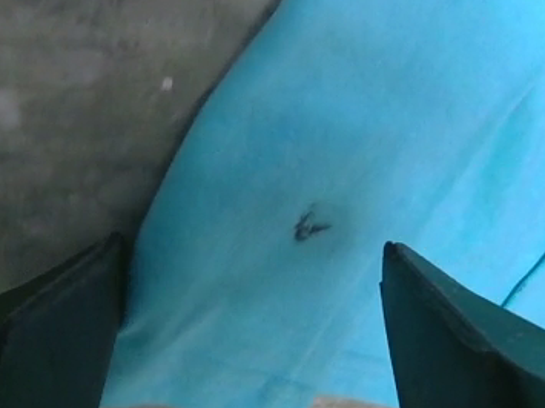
In camera coordinates, the surface at (498, 235) has a depth of 217 millimeters.
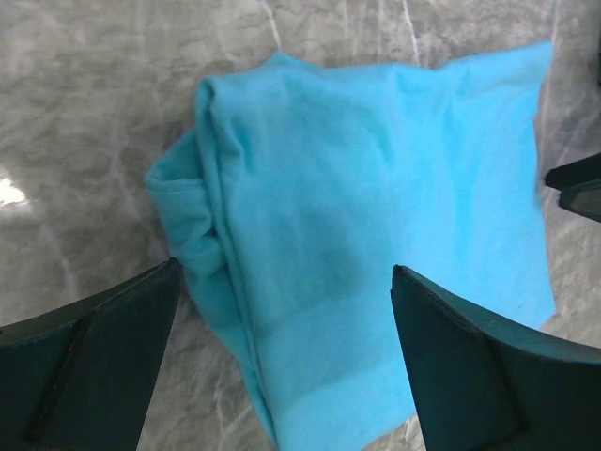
In camera coordinates, the surface at (38, 122) has a depth of 135 millimeters.
